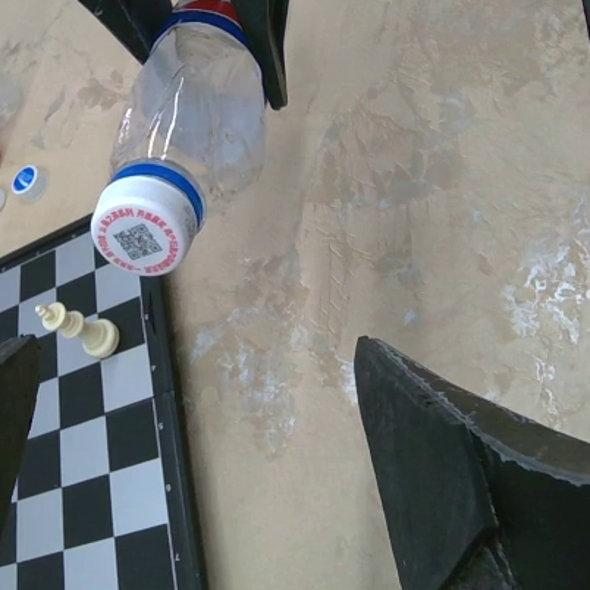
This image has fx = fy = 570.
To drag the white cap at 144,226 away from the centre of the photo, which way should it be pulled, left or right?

left

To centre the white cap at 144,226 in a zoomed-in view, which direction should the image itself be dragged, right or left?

right

